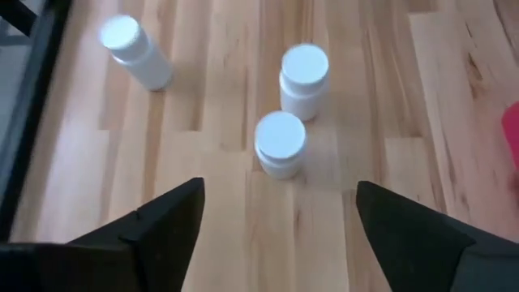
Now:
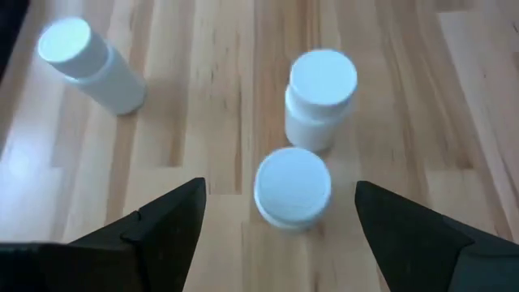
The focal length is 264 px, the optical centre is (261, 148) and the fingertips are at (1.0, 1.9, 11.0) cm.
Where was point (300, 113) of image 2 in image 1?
[289, 90]
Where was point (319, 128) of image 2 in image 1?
[303, 101]
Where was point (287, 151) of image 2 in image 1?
[277, 113]
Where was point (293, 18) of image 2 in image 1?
[291, 15]
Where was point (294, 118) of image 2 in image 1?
[285, 93]
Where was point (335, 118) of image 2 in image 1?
[313, 94]
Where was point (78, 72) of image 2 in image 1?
[127, 56]
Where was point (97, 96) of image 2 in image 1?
[139, 76]
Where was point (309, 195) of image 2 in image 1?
[291, 142]
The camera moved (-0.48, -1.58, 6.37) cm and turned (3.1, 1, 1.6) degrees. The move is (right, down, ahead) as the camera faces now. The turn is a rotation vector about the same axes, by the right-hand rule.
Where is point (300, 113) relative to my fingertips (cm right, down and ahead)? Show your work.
Match in image 1: (289, 90)
Lens distortion: small
Corrected for the turn = (289, 90) rotated by (-3.1, -1, -1.6) degrees = (283, 104)
Shift in x = 283 - 300 = -17 px
Pixels from centre = 283 - 261 = 22 px
Depth = (focal length * move right - pixels from centre * move ahead) / shift = (264 * (-0.48) - 22 * 6.37) / (-17) = (-126.72 - 140.14) / (-17) = -266.86 / (-17) = 15.7 cm
Right of the camera = (x - centre x) * depth / focal length = (300 - 261) * 15.7 / 264 = 2.3 cm
Down from the camera = (y - centre y) * depth / focal length = (113 - 148) * 15.7 / 264 = -2.1 cm
Offset = (right, down, depth) - fingertips = (2.3, -2.1, 15.7) - (1.0, 1.9, 11.0) = (1.3, -4.0, 4.7) cm
Between the fingers? no
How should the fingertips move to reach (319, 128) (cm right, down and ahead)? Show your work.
Match in image 1: (303, 101)
Lens distortion: small
Corrected for the turn = (303, 101) rotated by (-3.1, -1, -1.6) degrees = (297, 115)
Shift in x = 297 - 319 = -22 px
Pixels from centre = 297 - 261 = 36 px
Depth = (focal length * move right - pixels from centre * move ahead) / shift = (264 * (-0.48) - 36 * 6.37) / (-22) = (-126.72 - 229.32) / (-22) = -356.04 / (-22) = 16.2 cm
Right of the camera = (x - centre x) * depth / focal length = (319 - 261) * 16.2 / 264 = 3.6 cm
Down from the camera = (y - centre y) * depth / focal length = (128 - 148) * 16.2 / 264 = -1.2 cm
Offset = (right, down, depth) - fingertips = (3.6, -1.2, 16.2) - (1.0, 1.9, 11.0) = (2.6, -3.1, 5.2) cm
Between the fingers? no
